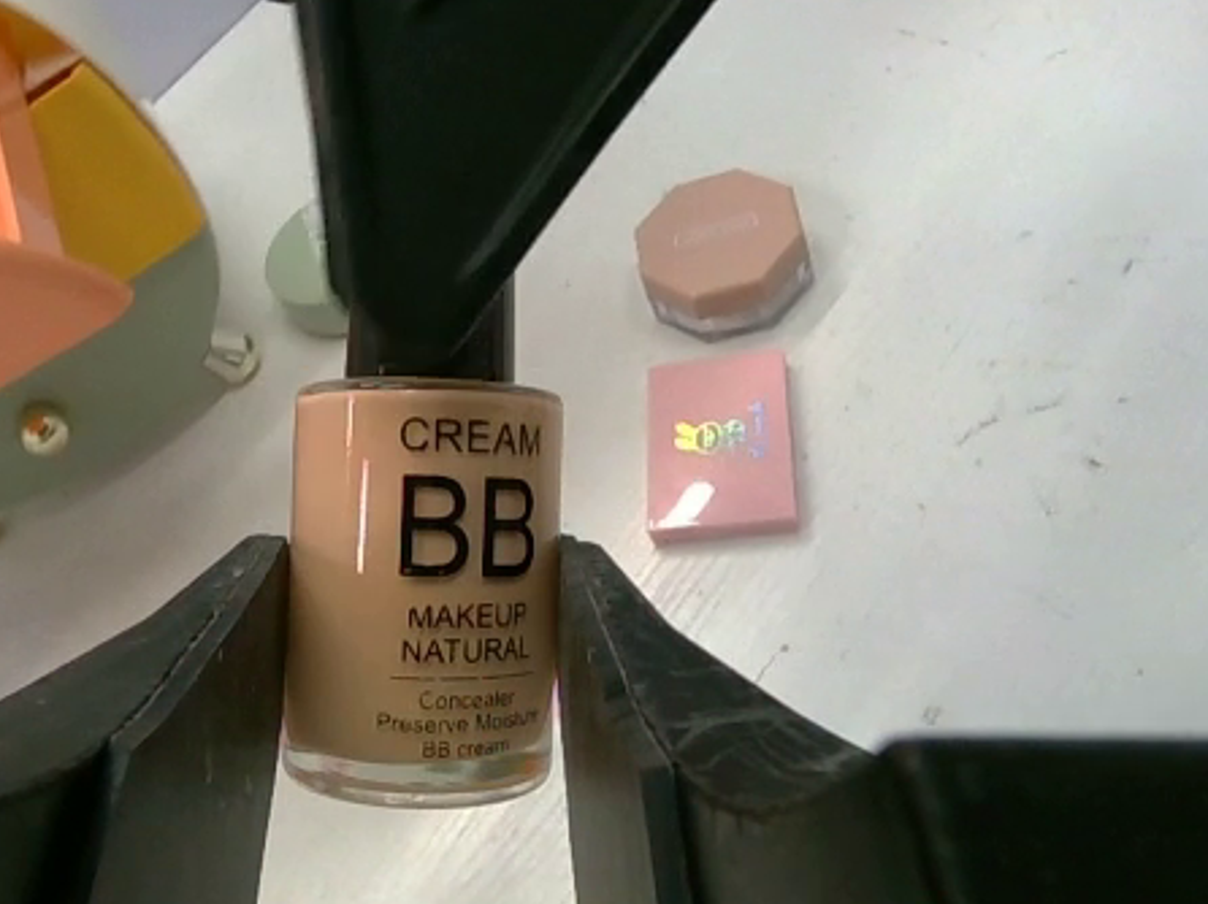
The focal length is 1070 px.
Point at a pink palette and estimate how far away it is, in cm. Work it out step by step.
Location: (721, 445)
Endpoints: (649, 450), (793, 441)
Size in the image = √((793 − 649)² + (450 − 441)²) = 144 px
Physical size ≈ 5.2 cm
Depth = focal length × physical size / size in the image = 1070 × 5.2 / 144 = 38.6 cm
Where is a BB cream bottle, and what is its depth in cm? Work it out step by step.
Location: (421, 602)
Endpoints: (290, 544), (555, 552)
Size in the image = √((555 − 290)² + (552 − 544)²) = 265 px
Physical size ≈ 3.4 cm
Depth = focal length × physical size / size in the image = 1070 × 3.4 / 265 = 13.7 cm
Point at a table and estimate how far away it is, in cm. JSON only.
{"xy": [1079, 328], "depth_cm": 36.7}
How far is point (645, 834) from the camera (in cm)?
6.3
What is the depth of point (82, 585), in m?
0.482
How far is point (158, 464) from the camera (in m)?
0.507
